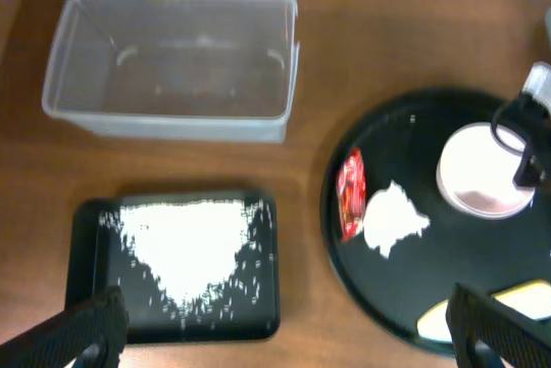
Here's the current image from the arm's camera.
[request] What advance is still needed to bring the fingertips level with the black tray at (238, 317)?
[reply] 24 centimeters
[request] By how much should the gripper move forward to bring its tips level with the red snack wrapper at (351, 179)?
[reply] 32 centimeters
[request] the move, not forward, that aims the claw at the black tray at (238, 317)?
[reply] 7 centimeters to the left, 27 centimeters down
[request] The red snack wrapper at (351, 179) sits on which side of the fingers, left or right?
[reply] right
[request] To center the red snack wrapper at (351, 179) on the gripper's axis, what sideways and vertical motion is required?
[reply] 8 centimeters to the right, 11 centimeters down
